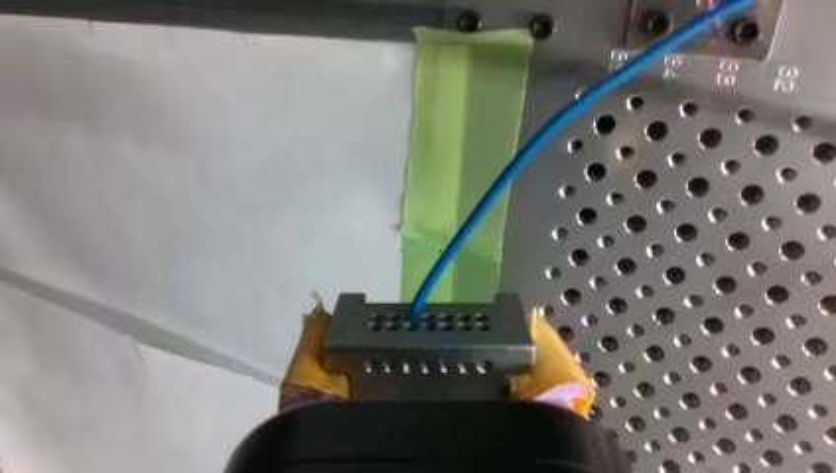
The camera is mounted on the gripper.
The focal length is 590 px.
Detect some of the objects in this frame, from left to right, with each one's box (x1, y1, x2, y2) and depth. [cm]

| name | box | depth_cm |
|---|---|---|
| white paper sheet | [0, 18, 412, 382] | 33.0 |
| white paper sheet | [0, 286, 278, 473] | 44.0 |
| green masking tape | [402, 28, 532, 302] | 25.7 |
| black bolt | [457, 10, 483, 34] | 24.7 |
| black bolt | [528, 14, 556, 41] | 23.8 |
| black bolt | [641, 10, 672, 37] | 22.0 |
| black bolt | [728, 18, 761, 45] | 21.1 |

